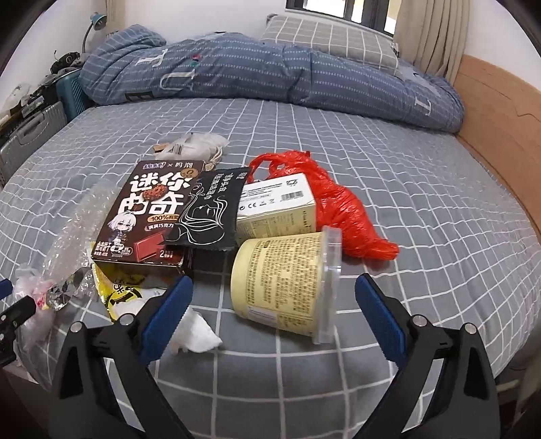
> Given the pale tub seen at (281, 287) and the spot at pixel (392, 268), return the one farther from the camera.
The spot at pixel (392, 268).
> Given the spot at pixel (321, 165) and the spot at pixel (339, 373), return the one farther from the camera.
The spot at pixel (321, 165).
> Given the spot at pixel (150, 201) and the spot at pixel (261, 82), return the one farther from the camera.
The spot at pixel (261, 82).
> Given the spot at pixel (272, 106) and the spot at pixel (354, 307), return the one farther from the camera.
The spot at pixel (272, 106).
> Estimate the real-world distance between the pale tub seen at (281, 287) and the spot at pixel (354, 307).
3.9 in.
